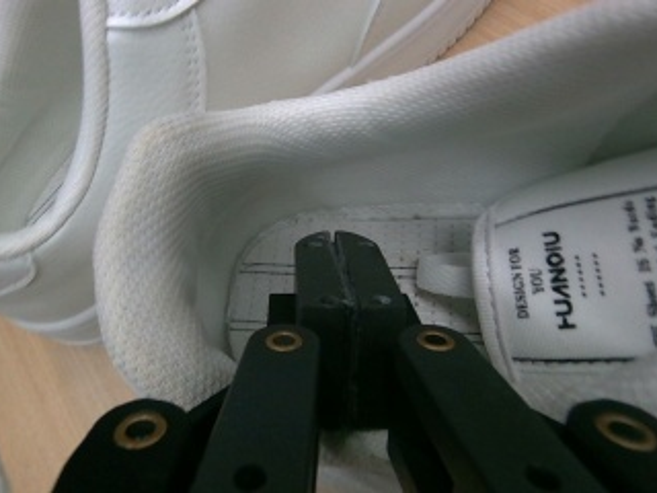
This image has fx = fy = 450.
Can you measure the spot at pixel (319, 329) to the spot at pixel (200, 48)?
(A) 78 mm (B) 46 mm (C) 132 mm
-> A
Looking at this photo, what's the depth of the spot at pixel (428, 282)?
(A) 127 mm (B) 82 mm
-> A
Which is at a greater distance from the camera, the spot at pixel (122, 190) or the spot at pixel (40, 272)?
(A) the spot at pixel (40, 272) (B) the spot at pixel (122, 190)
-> A
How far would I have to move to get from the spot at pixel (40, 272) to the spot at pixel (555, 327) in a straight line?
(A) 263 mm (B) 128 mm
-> B
